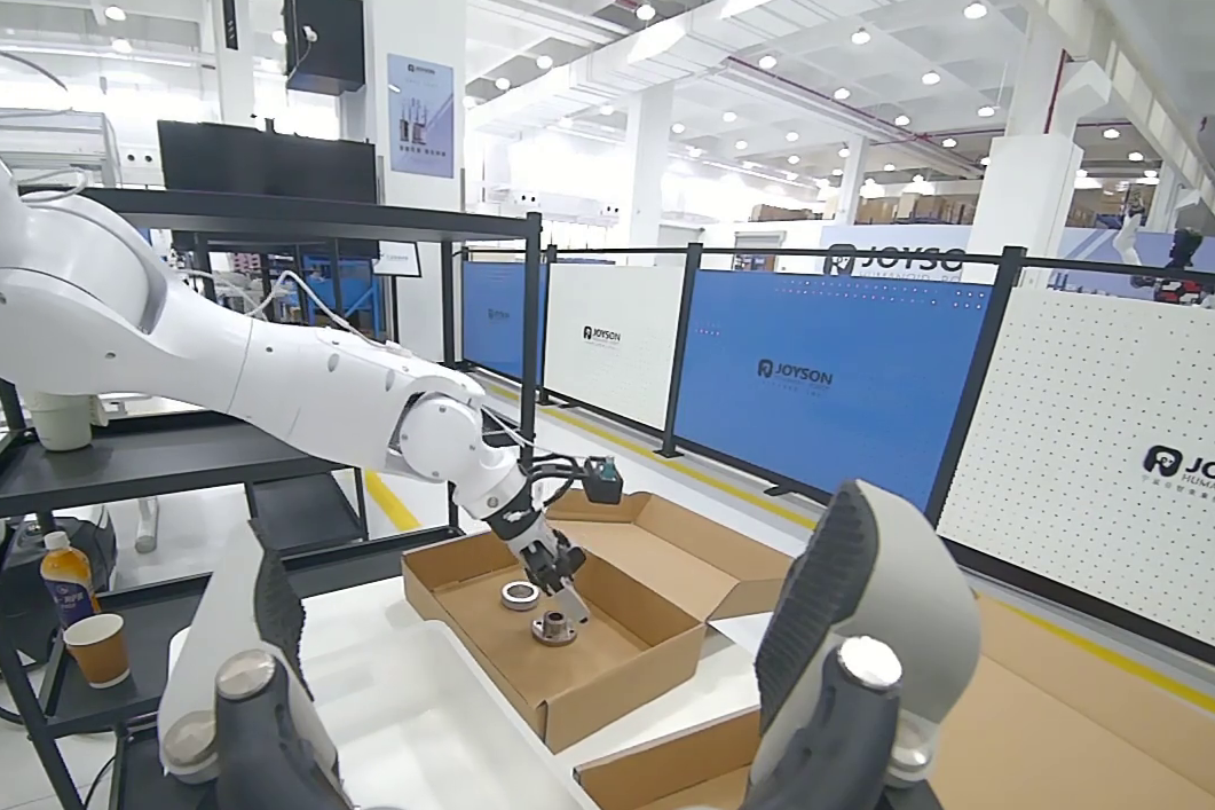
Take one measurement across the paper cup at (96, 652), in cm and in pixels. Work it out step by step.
Actual span ≈ 10.1 cm
Edge pixels: (91, 616), (101, 688)
Span in the image = √((101 − 91)² + (688 − 616)²) = 73 px
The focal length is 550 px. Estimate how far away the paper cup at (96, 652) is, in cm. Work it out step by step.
Distance from the camera = focal length × actual span / span in the image = 550 × 10.1 / 73 = 76.1 cm
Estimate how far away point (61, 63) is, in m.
4.234
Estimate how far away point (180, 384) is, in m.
0.409
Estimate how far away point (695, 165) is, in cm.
571.9
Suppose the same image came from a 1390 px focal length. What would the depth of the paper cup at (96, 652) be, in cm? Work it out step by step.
Distance from the camera = focal length × actual span / span in the image = 1390 × 10.1 / 73 = 192.3 cm
